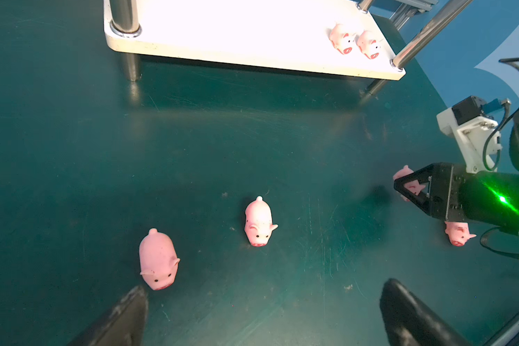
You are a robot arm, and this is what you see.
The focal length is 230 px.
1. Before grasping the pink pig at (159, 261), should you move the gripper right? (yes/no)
no
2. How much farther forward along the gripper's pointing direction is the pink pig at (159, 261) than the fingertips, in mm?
87
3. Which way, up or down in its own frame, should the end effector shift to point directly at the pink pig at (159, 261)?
down
